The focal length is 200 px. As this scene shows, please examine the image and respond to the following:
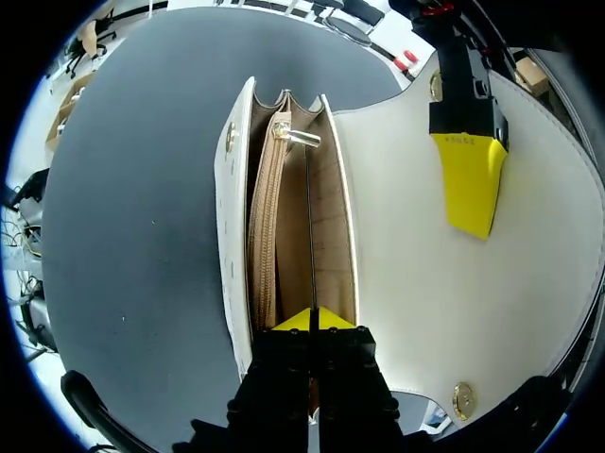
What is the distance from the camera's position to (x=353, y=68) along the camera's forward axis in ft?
1.06

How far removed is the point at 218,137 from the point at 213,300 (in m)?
0.17

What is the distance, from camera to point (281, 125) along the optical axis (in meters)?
0.09

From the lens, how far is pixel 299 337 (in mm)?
76

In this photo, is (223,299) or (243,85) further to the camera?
(243,85)

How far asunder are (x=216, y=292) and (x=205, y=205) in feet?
0.27

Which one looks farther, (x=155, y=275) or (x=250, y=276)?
(x=155, y=275)

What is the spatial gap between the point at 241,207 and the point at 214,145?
0.482 ft

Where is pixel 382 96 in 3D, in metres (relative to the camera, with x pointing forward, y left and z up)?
(0.351, -0.153, 0.309)

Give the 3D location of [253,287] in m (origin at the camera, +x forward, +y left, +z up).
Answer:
(0.086, 0.027, -0.024)

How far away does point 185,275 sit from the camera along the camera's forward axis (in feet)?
0.50

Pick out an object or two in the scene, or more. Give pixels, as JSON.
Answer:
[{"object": "thin divider", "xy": [309, 227]}]

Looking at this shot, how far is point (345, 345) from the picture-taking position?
71 mm

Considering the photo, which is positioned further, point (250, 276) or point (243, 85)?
point (243, 85)

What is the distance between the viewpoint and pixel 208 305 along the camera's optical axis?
16.0 cm

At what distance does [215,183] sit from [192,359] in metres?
0.18

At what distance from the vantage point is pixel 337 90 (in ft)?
0.92

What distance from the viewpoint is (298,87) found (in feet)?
0.79
